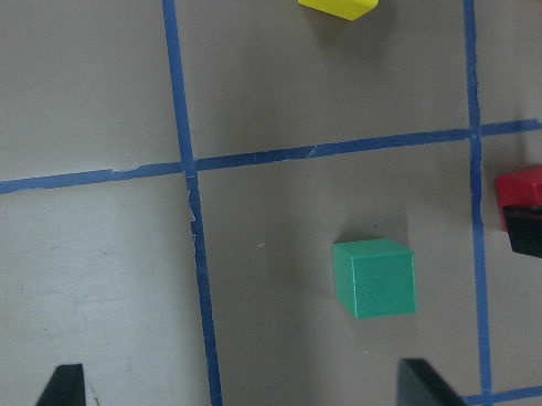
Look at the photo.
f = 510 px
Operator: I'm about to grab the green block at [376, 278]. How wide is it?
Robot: About 6.4 centimetres
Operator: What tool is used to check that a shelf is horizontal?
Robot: A spirit level
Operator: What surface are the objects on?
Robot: They are on a flat, greyish surface marked with lines of tape.
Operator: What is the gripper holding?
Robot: Nothing
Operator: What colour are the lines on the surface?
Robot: The lines are blue.
